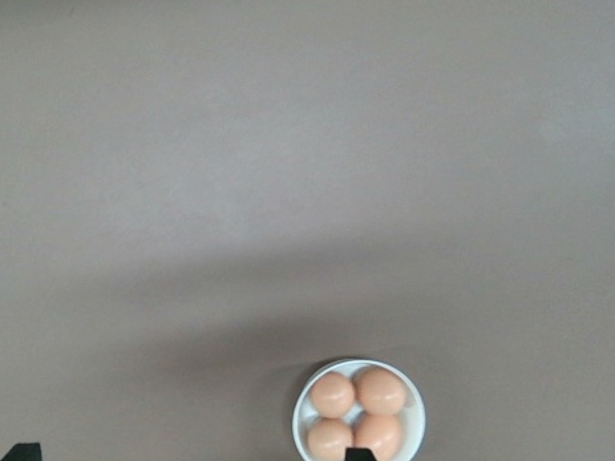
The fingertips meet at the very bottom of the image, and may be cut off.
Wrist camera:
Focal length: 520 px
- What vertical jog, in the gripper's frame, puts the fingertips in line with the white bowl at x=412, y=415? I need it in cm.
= down by 11.1
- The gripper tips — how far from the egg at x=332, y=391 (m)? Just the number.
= 0.318
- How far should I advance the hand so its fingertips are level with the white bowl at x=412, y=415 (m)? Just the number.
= 0.302
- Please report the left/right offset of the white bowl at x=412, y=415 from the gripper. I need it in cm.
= right by 18.2
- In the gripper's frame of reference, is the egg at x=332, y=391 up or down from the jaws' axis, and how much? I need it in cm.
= down by 8.3
